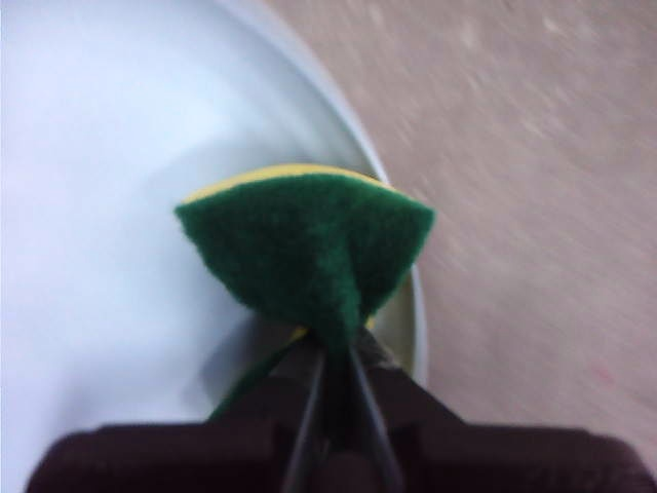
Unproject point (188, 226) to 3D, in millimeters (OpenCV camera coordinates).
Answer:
(-44, -6, 138)

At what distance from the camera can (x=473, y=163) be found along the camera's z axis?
32.0cm

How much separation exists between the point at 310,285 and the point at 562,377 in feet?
0.792

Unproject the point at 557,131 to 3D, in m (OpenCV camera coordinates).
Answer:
(0.168, -0.086, 0.354)

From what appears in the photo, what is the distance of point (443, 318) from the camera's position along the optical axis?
0.918ft

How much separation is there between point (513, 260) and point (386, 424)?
0.836 feet

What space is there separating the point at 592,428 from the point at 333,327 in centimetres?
25.5

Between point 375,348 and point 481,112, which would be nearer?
point 375,348

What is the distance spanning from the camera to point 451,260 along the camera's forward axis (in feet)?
0.960

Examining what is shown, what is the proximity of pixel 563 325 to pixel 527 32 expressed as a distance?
234 mm

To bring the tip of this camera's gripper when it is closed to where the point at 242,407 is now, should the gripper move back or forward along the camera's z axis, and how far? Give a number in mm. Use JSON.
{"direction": "back", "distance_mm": 49}

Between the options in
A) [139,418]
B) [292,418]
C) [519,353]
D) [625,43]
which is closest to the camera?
[292,418]

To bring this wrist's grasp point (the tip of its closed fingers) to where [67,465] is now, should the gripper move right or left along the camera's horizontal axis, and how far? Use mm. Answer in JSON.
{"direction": "left", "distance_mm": 30}

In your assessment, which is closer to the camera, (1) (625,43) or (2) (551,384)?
(2) (551,384)

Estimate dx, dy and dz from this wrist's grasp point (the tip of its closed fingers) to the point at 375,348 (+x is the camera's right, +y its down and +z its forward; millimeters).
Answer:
(10, -1, -21)

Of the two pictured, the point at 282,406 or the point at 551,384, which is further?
the point at 551,384

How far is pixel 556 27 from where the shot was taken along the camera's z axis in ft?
1.274

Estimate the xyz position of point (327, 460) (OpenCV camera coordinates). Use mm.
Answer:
(-1, 36, 77)

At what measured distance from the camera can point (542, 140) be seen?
1.138 ft

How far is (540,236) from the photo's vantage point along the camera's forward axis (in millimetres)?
321

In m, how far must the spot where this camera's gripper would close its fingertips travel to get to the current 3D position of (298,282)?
0.022

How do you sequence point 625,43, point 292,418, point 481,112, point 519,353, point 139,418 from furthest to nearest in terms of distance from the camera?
point 625,43, point 481,112, point 519,353, point 139,418, point 292,418

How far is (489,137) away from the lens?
0.330 meters

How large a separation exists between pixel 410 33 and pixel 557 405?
0.880ft

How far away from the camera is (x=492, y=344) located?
285 millimetres

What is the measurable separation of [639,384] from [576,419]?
6.1 cm

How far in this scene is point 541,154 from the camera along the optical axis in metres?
0.343
